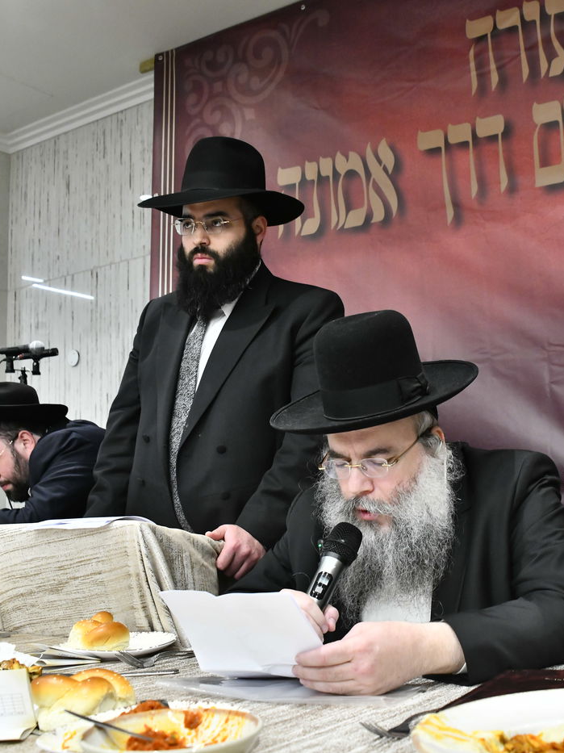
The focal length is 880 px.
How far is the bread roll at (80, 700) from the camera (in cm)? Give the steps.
Edges: (33, 701), (115, 701)
Actual span ≈ 7.8 cm
Apparent span = 115 - 33 = 82 px
Depth = focal length · actual span / apparent span = 880 · 7.8 / 82 = 83.7 cm
